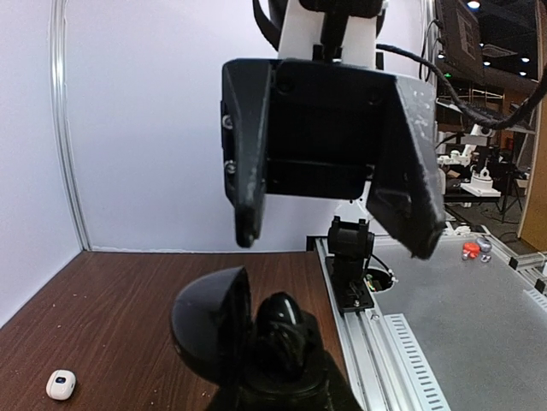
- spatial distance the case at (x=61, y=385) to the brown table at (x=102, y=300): 25.7 centimeters.
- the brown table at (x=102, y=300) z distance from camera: 52.5 centimeters.
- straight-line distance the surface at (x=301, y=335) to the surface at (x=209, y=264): 63.7 centimeters.
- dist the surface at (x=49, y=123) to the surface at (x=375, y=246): 98.5 centimeters.
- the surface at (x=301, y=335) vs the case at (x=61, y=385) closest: The surface at (x=301, y=335).
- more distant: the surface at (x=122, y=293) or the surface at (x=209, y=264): The surface at (x=209, y=264).
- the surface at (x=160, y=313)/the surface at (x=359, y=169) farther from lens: The surface at (x=160, y=313).
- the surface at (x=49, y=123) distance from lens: 61.2 centimeters.
